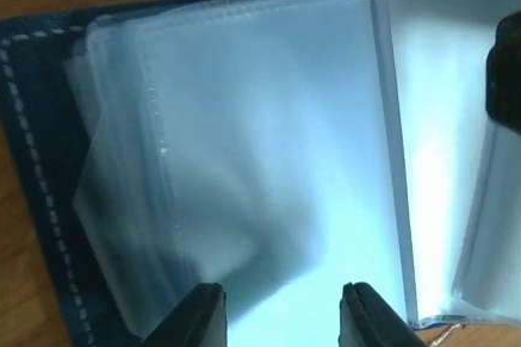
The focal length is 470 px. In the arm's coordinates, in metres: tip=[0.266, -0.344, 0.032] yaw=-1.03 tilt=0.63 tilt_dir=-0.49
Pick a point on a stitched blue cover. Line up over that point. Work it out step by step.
Stitched blue cover: pixel (25, 50)
Spot straight below the gripper: (264, 298)
Gap right in the picture ≈ -0.042 m
Gap up in the picture ≈ 0.052 m
Picture right, in the arm's axes = (cos(yaw), sin(yaw)) = (cos(-1.03), sin(-1.03)) = (0.515, -0.857)
Picture up, in the arm's axes = (-sin(yaw), cos(yaw)) = (0.857, 0.515)
Move = gap right · picture right + gap up · picture up = -0.042 · (0.515, -0.857) + 0.052 · (0.857, 0.515) = (0.023, 0.063) m
Target = tip + move = (0.266, -0.344) + (0.023, 0.063) = (0.289, -0.281) m
Length of the move = √(0.023² + 0.063²) = 0.067 m
Lined up already (within 0.02 m)? 0.067 ≥ 0.02, so no
